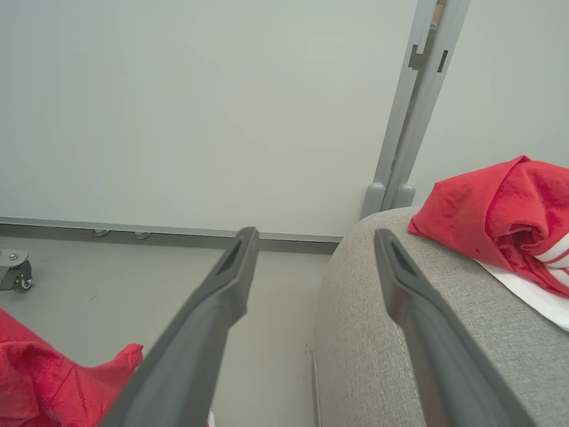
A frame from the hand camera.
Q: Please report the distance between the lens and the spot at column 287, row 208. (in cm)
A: Around 61.8 cm.
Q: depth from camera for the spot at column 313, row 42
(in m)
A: Around 0.462 m.
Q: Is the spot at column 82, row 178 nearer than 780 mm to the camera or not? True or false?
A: True.
